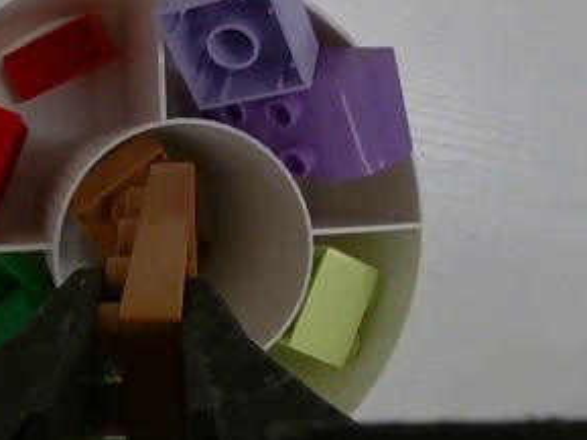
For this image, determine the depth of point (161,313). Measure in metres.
0.119 metres or so.
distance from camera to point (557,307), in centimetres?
36.6 centimetres.
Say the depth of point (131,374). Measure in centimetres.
Estimated at 12.0 centimetres.
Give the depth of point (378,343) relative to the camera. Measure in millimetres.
Looks like 239 millimetres.
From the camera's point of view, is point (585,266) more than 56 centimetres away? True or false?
False
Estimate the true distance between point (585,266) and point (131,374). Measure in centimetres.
Roughly 29.2 centimetres in a straight line.
